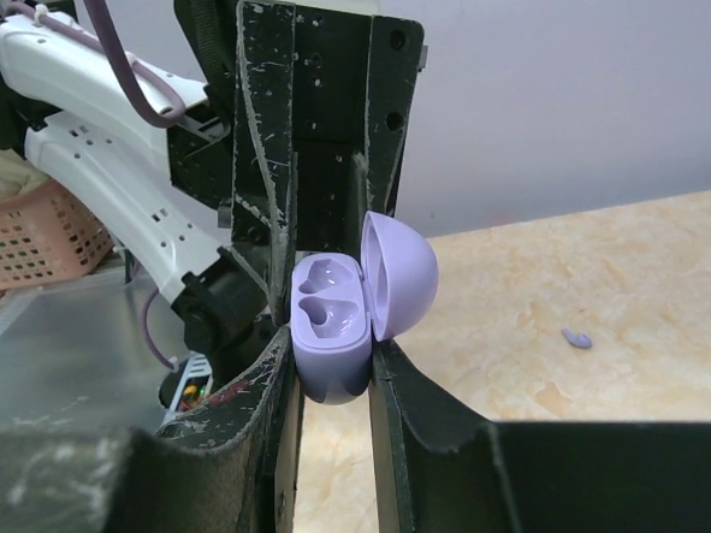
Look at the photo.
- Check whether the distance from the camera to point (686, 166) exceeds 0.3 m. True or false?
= True
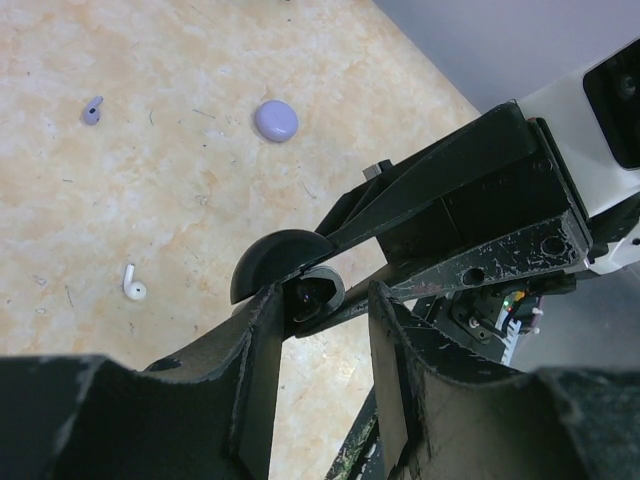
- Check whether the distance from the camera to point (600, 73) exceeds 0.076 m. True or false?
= True
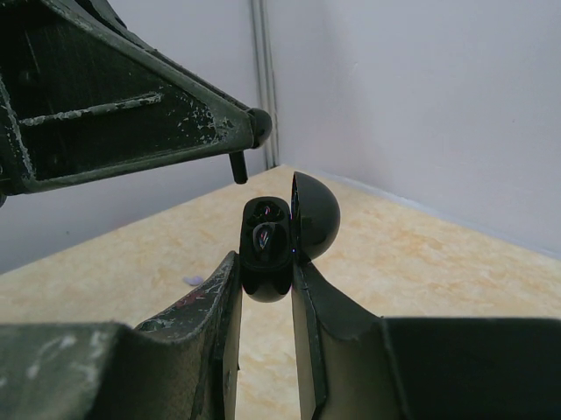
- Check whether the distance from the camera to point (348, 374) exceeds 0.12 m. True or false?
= False
